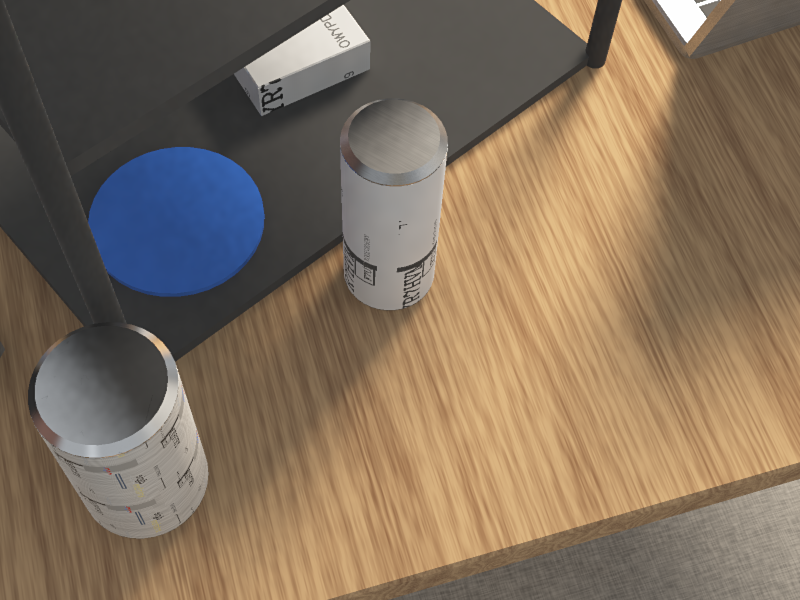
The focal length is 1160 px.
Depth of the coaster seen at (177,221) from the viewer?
I'd estimate 68 cm.
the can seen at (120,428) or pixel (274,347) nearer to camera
The can seen at (120,428) is nearer.
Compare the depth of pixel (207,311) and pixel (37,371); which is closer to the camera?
Pixel (37,371) is the nearer one.
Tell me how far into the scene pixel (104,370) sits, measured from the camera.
It's 51 cm away.
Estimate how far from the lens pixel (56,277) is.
The depth is 67 cm.
